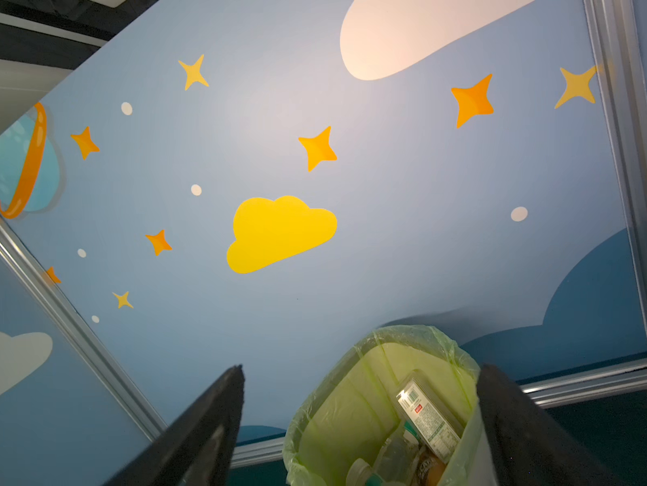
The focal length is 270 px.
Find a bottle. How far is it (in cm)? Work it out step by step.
Location: (395, 464)
Edge pixels: (383, 445), (417, 459)
Size in pixels = sqrt((417 - 383)**2 + (459 - 445)**2) = 37 px
True size ~ 5.8 cm
Depth = focal length * true size / size in pixels = 270 * 5.8 / 37 = 42.3 cm
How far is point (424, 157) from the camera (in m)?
0.448
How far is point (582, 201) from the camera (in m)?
0.439
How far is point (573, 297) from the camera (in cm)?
49.3
